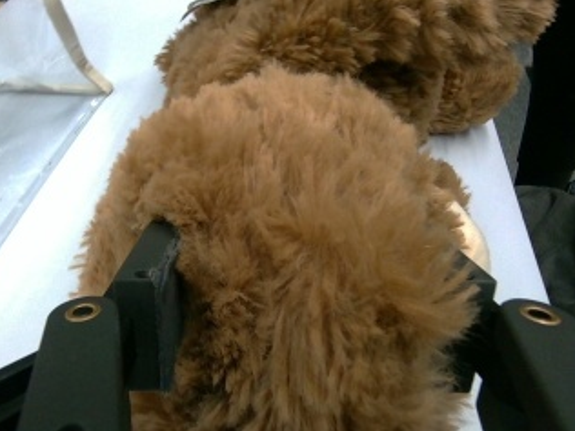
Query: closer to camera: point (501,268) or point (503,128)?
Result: point (501,268)
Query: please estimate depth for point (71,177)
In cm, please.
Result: approximately 25.8 centimetres
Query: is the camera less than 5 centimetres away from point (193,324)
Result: no
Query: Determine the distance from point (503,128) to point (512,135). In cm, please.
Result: approximately 3.7 centimetres
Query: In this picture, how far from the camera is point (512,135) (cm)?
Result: approximately 117.1 centimetres
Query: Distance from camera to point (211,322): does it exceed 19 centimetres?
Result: no
